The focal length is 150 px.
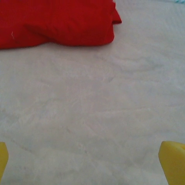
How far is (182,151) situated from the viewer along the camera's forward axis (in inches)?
3.05

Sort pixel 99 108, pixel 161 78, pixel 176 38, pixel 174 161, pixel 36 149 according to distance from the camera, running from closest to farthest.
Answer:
pixel 174 161, pixel 36 149, pixel 99 108, pixel 161 78, pixel 176 38

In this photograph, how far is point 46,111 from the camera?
0.543 feet

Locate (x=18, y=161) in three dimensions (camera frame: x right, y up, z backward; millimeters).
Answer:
(-67, -63, -132)

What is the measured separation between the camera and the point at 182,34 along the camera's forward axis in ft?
0.939

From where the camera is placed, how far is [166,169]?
0.295ft

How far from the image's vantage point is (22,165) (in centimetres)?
13.0

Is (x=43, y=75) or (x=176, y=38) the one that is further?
(x=176, y=38)

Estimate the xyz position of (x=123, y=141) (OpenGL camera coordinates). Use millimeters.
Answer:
(31, -48, -153)

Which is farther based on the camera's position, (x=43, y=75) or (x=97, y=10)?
(x=97, y=10)

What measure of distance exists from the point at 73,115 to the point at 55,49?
12.0 cm

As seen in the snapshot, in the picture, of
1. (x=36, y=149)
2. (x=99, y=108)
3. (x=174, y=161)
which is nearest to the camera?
(x=174, y=161)

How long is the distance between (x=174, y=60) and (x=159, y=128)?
0.125m

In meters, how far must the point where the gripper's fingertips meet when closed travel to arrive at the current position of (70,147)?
0.056

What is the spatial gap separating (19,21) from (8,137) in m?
0.172

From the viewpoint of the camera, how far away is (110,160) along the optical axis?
0.460 feet

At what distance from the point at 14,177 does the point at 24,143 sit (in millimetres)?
29

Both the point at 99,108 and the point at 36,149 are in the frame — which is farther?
the point at 99,108

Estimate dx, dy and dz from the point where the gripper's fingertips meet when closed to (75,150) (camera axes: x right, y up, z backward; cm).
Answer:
(-1.1, -1.9, -5.0)

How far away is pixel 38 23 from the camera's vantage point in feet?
0.706

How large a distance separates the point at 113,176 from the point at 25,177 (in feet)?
0.251

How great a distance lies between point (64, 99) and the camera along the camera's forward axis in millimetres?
178

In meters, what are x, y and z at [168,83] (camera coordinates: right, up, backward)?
(0.100, 0.011, -0.206)

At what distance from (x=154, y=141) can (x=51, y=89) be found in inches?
5.09

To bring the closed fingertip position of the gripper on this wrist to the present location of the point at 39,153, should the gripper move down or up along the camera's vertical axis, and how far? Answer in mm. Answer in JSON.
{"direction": "down", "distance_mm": 22}

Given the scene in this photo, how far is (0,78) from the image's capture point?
0.191m

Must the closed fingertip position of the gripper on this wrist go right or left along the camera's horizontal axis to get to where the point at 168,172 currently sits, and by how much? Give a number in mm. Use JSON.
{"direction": "right", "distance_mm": 49}
